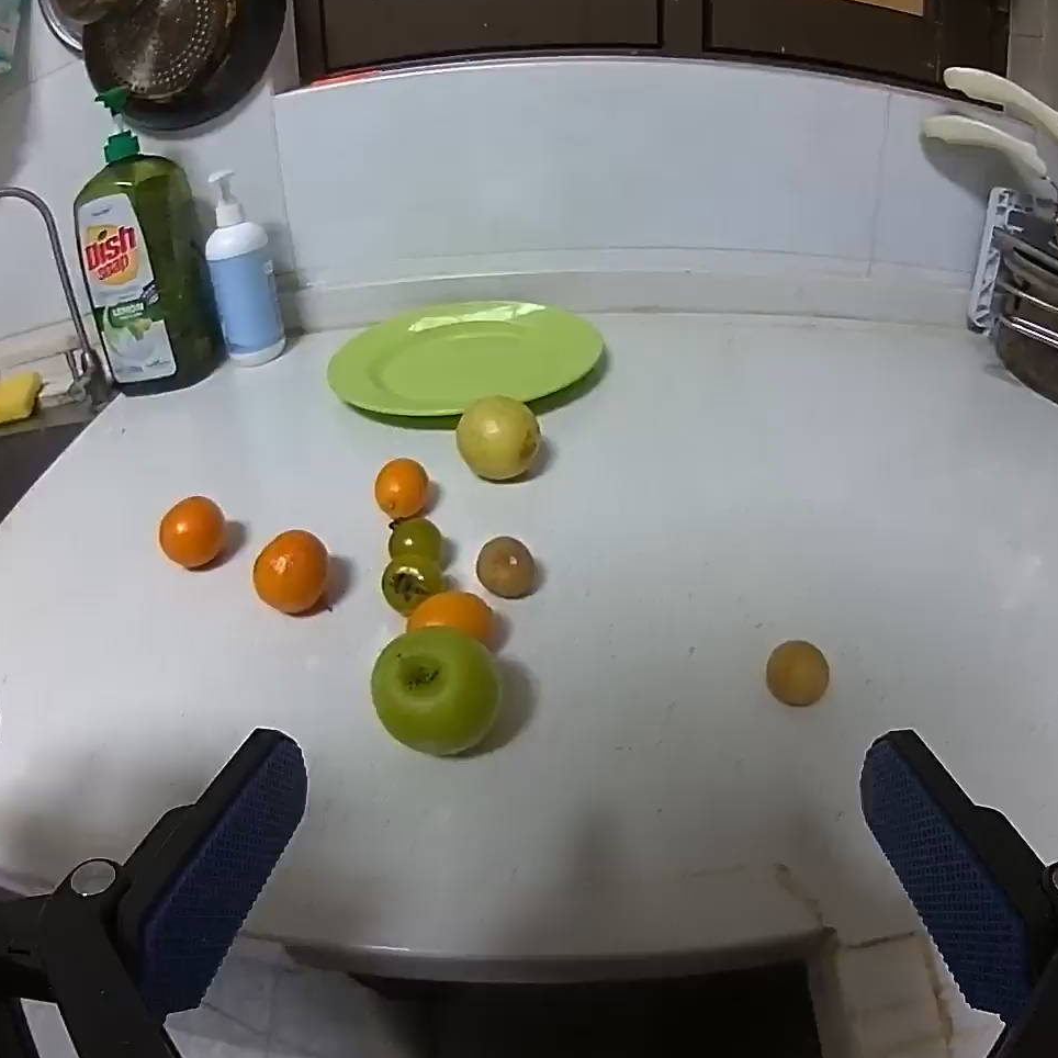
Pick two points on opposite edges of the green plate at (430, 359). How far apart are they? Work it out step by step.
Physical size: about 22.1 cm
Edges: (328, 381), (598, 332)
Size in the image = sqrt((598 - 328)^2 + (381 - 332)^2) = 274 px
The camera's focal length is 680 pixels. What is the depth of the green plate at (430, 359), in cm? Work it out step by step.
Depth = focal length * physical size / size in the image = 680 * 22.1 / 274 = 54.8 cm
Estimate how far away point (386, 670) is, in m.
0.238
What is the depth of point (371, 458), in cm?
43.3
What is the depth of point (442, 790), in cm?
24.3
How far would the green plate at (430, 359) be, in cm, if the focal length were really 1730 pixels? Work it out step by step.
Depth = focal length * physical size / size in the image = 1730 * 22.1 / 274 = 139.5 cm
